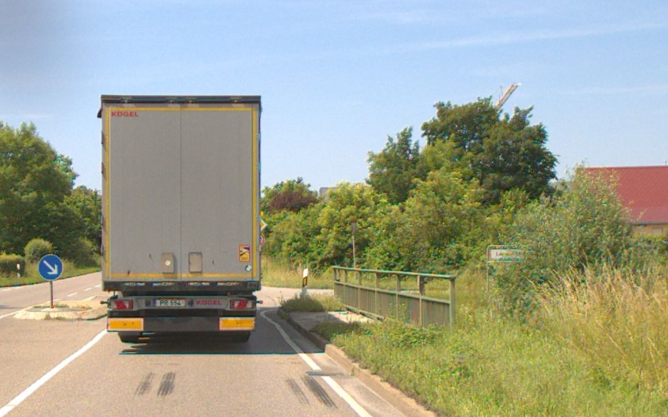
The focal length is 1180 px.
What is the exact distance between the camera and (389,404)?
12.7 metres

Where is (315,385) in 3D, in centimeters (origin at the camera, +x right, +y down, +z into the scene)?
(-22, 206, 1434)

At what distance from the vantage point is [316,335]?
69.3 ft

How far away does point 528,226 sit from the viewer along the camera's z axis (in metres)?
28.7

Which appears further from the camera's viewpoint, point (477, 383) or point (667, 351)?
point (667, 351)

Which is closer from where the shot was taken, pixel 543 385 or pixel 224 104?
pixel 543 385

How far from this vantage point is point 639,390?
35.8 ft

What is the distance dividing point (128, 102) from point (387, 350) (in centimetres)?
572

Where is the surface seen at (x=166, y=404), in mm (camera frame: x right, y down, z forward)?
(-1778, 1984, 12365)

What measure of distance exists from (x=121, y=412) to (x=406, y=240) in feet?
161

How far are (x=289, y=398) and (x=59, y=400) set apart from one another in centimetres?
256

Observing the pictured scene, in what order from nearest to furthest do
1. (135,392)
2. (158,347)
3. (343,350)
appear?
(135,392), (343,350), (158,347)

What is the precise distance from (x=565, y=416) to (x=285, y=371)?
23.2 feet

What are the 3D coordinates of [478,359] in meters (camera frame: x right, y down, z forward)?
(1.68, 1.69, 13.94)

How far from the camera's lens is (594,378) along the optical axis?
454 inches

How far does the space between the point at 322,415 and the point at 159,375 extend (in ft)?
13.7

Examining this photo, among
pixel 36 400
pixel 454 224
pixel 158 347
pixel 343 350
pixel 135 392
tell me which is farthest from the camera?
pixel 454 224

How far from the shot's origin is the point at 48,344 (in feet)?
65.8

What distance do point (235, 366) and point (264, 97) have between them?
14.0 feet

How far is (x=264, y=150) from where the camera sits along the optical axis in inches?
725

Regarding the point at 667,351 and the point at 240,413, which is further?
the point at 667,351

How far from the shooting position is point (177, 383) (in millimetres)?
14368

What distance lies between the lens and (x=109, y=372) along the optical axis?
15722 millimetres
